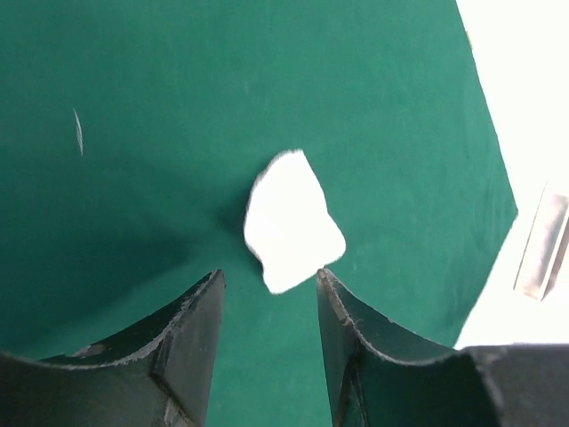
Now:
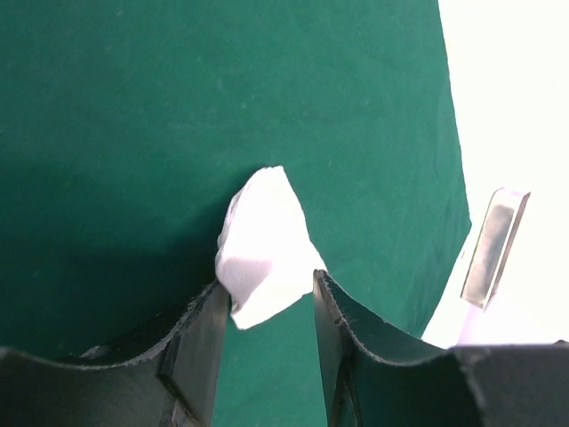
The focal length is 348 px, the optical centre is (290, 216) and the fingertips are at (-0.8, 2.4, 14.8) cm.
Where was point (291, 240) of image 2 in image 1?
[312, 219]
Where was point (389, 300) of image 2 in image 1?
[423, 283]
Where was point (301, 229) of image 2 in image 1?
[322, 209]
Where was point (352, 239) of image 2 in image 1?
[376, 220]
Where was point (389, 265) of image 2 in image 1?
[420, 248]
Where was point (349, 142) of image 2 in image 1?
[368, 129]
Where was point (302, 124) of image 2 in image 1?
[320, 114]
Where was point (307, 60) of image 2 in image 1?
[321, 60]
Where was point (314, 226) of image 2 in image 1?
[335, 206]
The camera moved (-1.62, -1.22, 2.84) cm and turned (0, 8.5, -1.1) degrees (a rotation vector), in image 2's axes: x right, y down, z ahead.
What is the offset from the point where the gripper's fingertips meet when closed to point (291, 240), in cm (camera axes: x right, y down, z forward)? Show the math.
Match in image 1: (312, 219)
Lens distortion: small
With the camera's turn undone = (312, 219) rotated by (0, -8.5, 1.1) degrees = (260, 219)
Shift in x = 260 - 291 = -31 px
Pixels from centre = 260 - 290 = -30 px
Depth = (focal length * move right - pixels from centre * move ahead) / shift = (348 * (-1.62) - (-30) * 2.84) / (-31) = (-563.76 - (-85.2)) / (-31) = -478.56 / (-31) = 15.4 cm
Right of the camera = (x - centre x) * depth / focal length = (291 - 290) * 15.4 / 348 = 0.0 cm
Down from the camera = (y - centre y) * depth / focal length = (240 - 216) * 15.4 / 348 = 1.1 cm
From the fingertips = (right, down, depth) - fingertips = (0.0, 1.1, 15.4) - (-0.8, 2.4, 14.8) = (0.8, -1.3, 0.6) cm
Between the fingers? maybe
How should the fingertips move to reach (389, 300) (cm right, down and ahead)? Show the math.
Match in image 1: (423, 283)
Lens distortion: small
With the camera's turn undone = (423, 283) rotated by (0, -8.5, 1.1) degrees = (365, 282)
Shift in x = 365 - 389 = -24 px
Pixels from centre = 365 - 290 = 75 px
Depth = (focal length * move right - pixels from centre * move ahead) / shift = (348 * (-1.62) - 75 * 2.84) / (-24) = (-563.76 - 213) / (-24) = -776.76 / (-24) = 32.4 cm
Right of the camera = (x - centre x) * depth / focal length = (389 - 290) * 32.4 / 348 = 9.2 cm
Down from the camera = (y - centre y) * depth / focal length = (300 - 216) * 32.4 / 348 = 7.8 cm
From the fingertips = (right, down, depth) - fingertips = (9.2, 7.8, 32.4) - (-0.8, 2.4, 14.8) = (10.0, 5.4, 17.6) cm
Between the fingers? no
